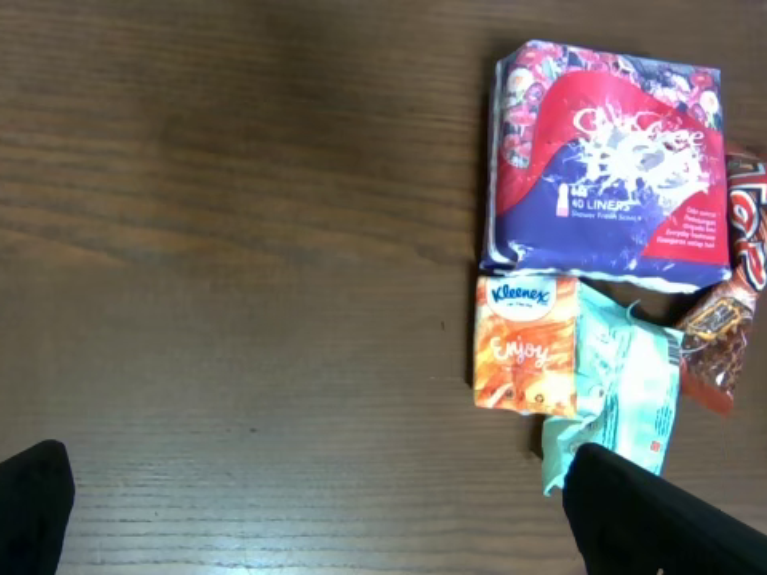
I'm about to grab the purple liner pack. How wide is it?
A: 5.6cm
B: 12.7cm
C: 8.5cm
D: 3.8cm
-> B
How far is the teal packet from me, looking through this camera?
A: 60.2cm
B: 126.6cm
C: 28.6cm
-> C
Give me the range from the camera to the purple liner pack.
A: 26.4cm
B: 12.3cm
C: 56.8cm
-> A
I'd like to know the distance between the purple liner pack at x=608, y=166 and the teal packet at x=628, y=350.
A: 6.0cm
B: 28.9cm
C: 10.2cm
D: 17.2cm
-> C
